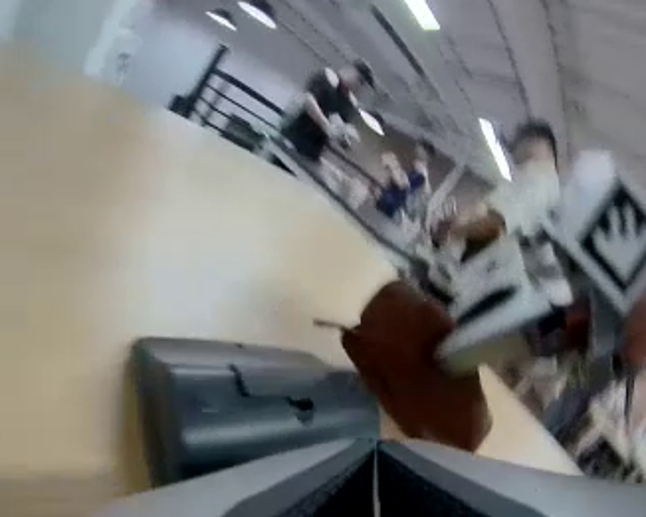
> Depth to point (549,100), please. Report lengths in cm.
235.8 cm.
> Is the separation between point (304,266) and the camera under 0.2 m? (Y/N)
N.
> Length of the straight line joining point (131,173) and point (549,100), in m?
3.551 m.
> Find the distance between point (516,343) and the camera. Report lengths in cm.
17.8 cm.
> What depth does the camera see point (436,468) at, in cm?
7.0 cm.
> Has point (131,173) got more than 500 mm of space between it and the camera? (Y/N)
N.
